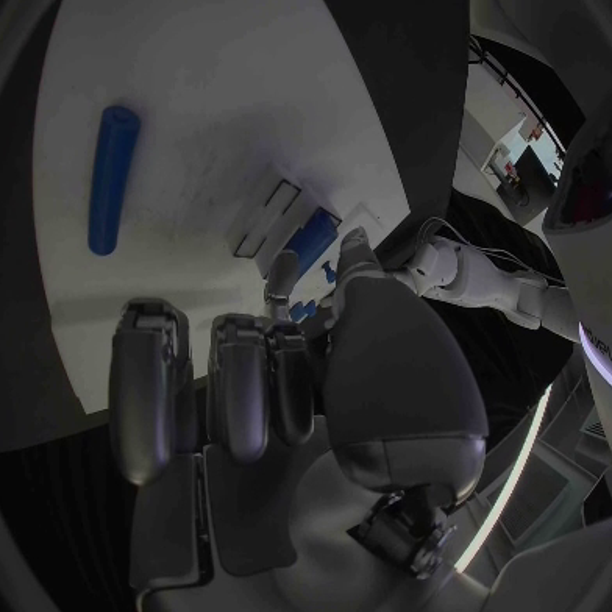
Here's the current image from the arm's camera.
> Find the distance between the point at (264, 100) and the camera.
Approximately 0.078 metres.
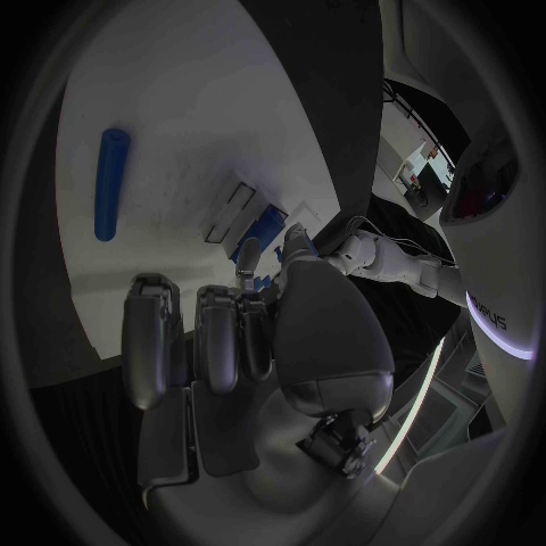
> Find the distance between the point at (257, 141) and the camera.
Approximately 0.096 metres.
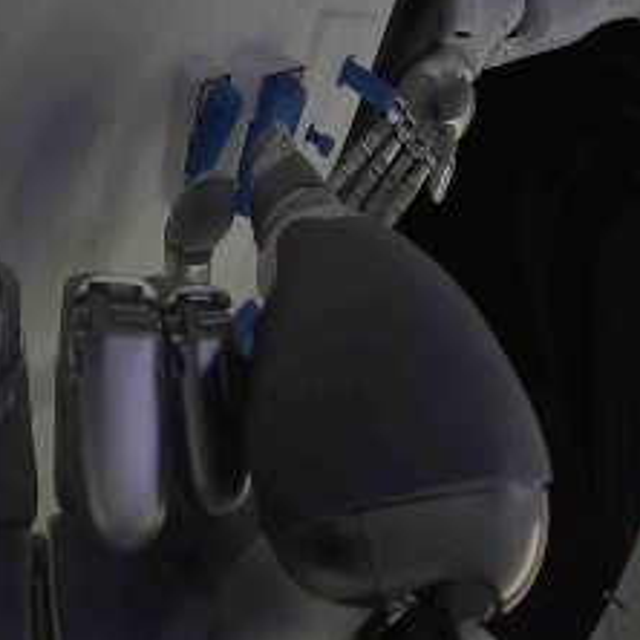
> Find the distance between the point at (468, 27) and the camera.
Approximately 0.379 metres.
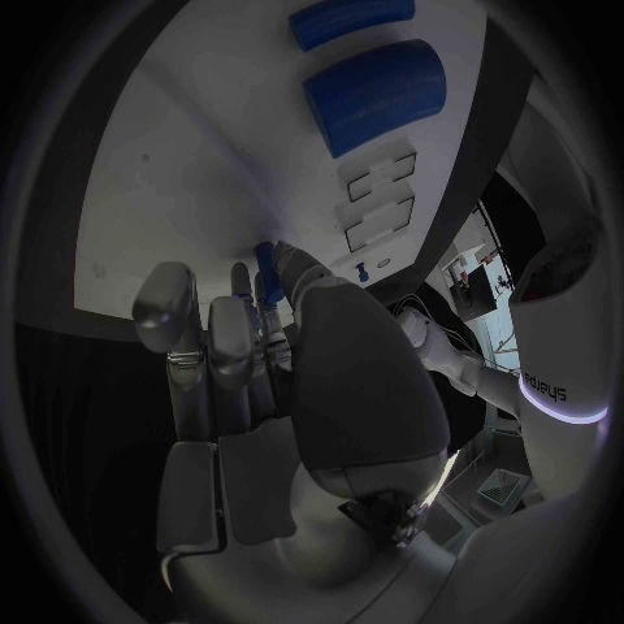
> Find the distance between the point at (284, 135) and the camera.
Approximately 0.078 metres.
